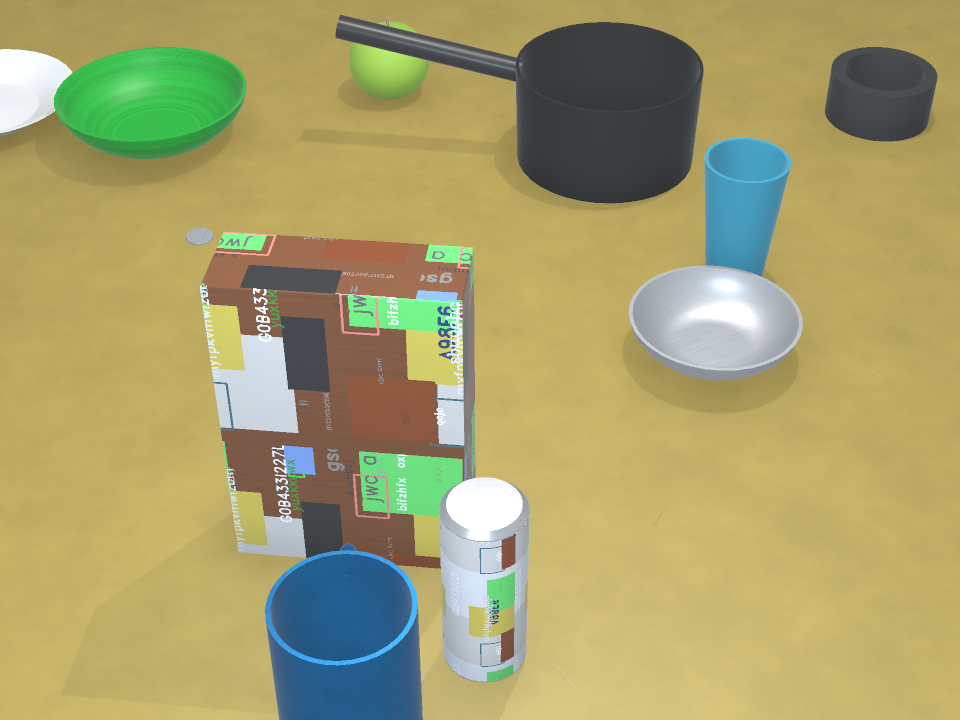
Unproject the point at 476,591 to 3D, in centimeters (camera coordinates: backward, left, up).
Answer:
(-91.2, 0.2, -13.7)

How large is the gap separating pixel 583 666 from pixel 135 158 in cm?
70.4

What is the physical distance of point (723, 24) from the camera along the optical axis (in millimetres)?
1663

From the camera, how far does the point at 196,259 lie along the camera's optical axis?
132.7 centimetres

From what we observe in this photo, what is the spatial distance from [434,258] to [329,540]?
0.223 meters

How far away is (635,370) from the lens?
1.208m

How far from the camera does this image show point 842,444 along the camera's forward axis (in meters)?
1.140

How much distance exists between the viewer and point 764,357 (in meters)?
1.208

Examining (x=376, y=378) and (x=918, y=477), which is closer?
(x=376, y=378)

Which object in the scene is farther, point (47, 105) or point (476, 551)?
point (47, 105)

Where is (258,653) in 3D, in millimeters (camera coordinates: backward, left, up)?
(-988, 142, -188)

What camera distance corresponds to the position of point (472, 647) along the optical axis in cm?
94.4

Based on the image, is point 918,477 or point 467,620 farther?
point 918,477

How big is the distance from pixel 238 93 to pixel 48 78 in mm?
213

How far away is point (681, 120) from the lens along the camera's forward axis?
1.367 metres

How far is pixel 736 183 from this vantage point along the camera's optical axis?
1218mm

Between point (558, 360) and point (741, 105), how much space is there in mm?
446
